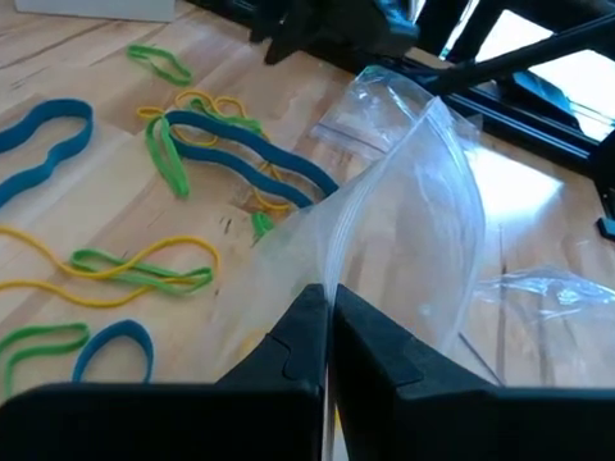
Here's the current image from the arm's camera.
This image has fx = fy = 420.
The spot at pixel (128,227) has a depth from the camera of 26.1 centimetres.
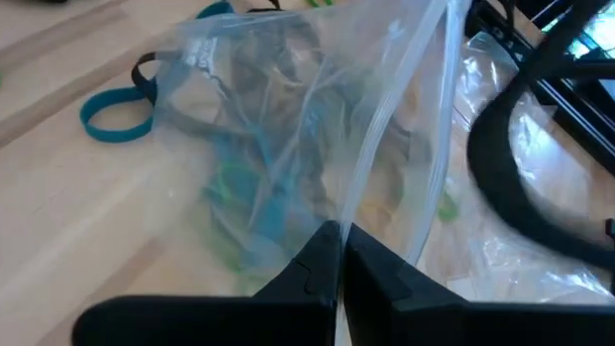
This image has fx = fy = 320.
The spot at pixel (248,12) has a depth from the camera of 31.3 centimetres.
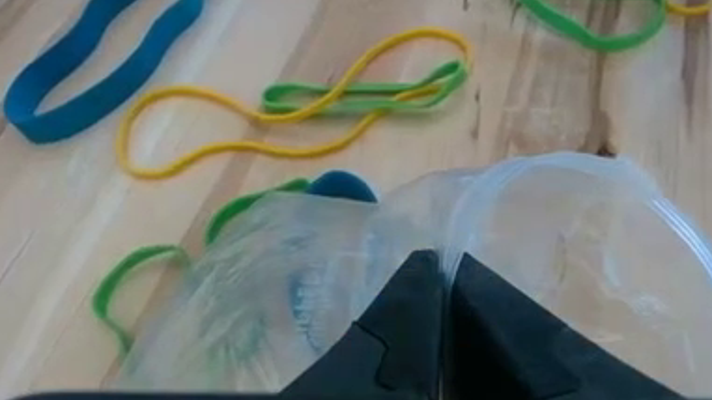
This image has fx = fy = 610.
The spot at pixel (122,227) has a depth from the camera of 22.9 centimetres.
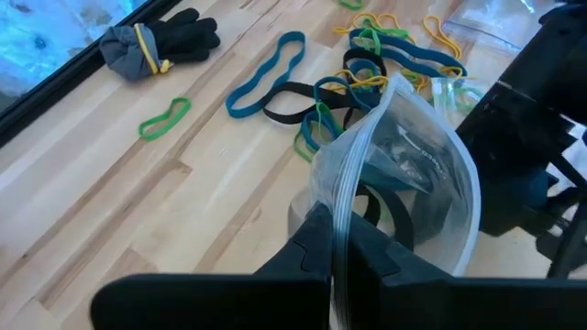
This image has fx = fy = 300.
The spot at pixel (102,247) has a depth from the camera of 29.9 centimetres.
